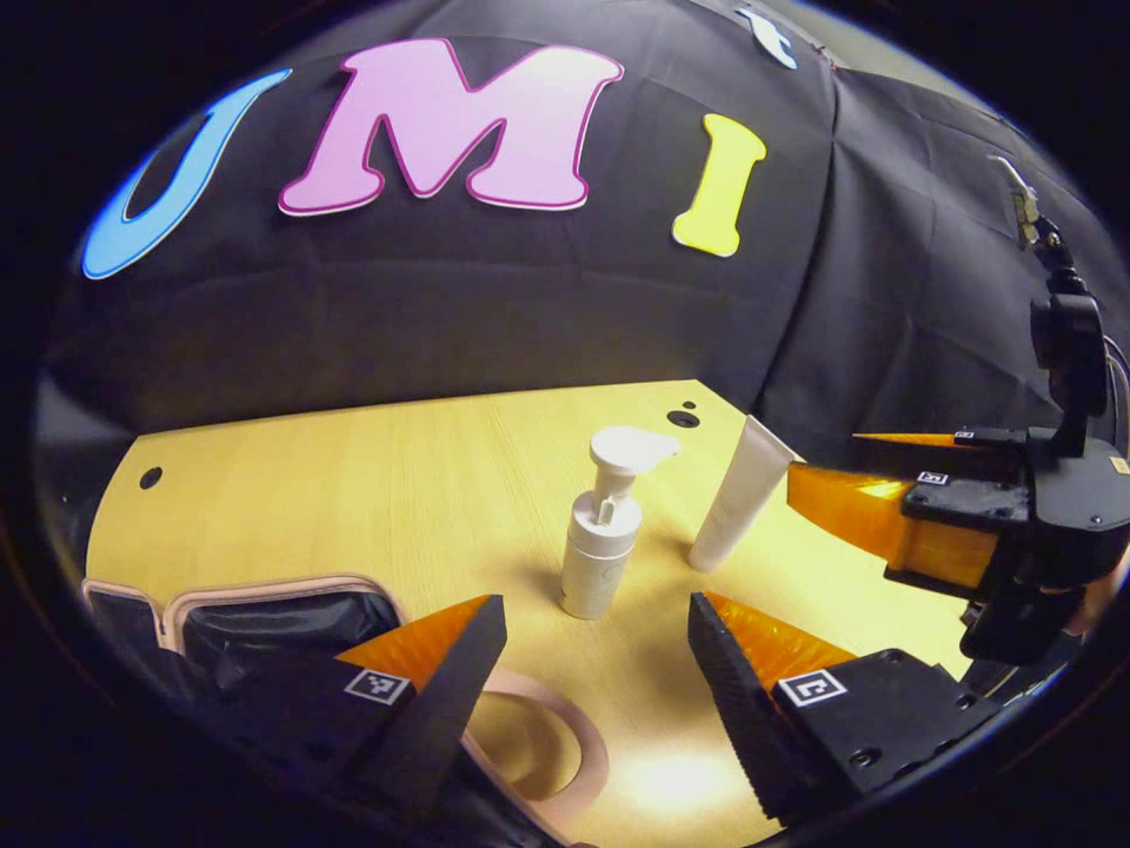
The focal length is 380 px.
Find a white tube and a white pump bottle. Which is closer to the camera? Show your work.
White tube: pixel (759, 461), depth ≈ 28.1 cm
White pump bottle: pixel (629, 449), depth ≈ 22.2 cm
Depths: 22.2 < 28.1
Closer: white pump bottle
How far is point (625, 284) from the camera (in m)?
0.514
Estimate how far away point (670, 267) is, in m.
0.520
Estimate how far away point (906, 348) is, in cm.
57.8
